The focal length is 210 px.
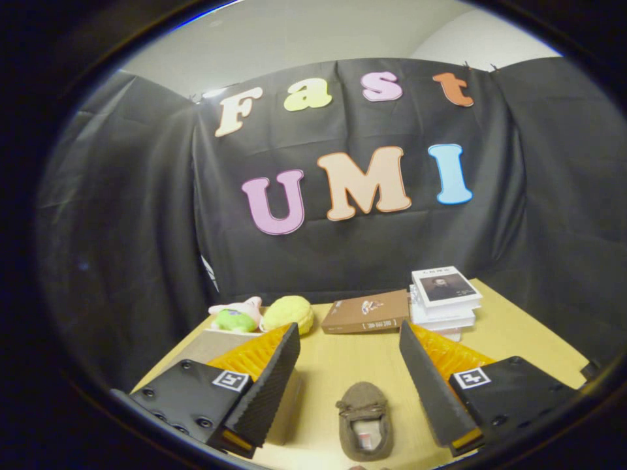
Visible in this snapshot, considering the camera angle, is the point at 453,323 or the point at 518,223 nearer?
the point at 453,323

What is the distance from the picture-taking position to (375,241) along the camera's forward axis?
951 mm

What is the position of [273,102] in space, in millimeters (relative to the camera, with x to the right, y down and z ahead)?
(-266, -841, 965)

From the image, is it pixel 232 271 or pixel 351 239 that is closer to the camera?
pixel 351 239

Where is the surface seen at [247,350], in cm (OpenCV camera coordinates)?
(-4.3, 7.7, 10.6)

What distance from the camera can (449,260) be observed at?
843 mm

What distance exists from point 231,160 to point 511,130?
4.981ft

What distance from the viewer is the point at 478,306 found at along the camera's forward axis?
16.64 inches

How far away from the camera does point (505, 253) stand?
0.749 metres

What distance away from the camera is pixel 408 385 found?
317 millimetres

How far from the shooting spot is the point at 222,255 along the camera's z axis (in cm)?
114.4

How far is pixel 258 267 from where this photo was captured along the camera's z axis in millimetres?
1108

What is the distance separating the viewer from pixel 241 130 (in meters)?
1.028

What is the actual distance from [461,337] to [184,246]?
1.265m

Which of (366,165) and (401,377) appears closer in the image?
(401,377)

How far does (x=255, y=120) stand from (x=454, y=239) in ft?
4.114

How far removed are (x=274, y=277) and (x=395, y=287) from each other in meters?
0.618
